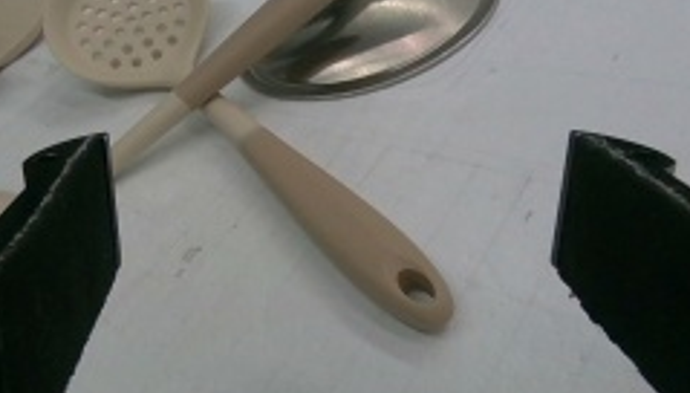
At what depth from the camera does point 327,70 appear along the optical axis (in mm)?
300

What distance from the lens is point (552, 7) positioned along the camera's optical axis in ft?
0.965

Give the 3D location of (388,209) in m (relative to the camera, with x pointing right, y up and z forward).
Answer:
(0.015, -0.004, 0.235)

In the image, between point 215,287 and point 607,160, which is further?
point 215,287

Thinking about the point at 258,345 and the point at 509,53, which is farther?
the point at 509,53

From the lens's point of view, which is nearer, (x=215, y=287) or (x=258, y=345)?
(x=258, y=345)

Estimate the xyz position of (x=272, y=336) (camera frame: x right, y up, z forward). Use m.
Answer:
(-0.024, -0.046, 0.210)

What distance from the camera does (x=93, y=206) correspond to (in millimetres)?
88

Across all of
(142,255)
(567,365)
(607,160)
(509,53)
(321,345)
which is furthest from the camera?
(509,53)

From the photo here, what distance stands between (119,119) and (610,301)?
29.9cm

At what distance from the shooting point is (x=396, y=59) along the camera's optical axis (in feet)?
0.959

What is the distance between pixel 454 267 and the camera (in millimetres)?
210

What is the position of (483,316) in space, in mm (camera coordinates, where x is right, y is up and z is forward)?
(40, -35, 195)

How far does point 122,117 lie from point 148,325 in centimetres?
15.5

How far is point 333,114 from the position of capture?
0.285 meters

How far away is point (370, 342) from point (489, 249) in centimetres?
4.9

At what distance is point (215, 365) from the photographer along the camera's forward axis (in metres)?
0.208

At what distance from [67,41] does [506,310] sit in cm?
29.7

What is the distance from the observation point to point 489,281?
0.203m

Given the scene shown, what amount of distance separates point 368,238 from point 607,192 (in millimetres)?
116

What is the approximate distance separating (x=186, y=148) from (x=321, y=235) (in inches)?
4.46

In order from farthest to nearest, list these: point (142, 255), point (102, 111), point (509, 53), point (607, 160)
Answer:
point (102, 111) → point (509, 53) → point (142, 255) → point (607, 160)

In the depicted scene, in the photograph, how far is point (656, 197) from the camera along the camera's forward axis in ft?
0.276
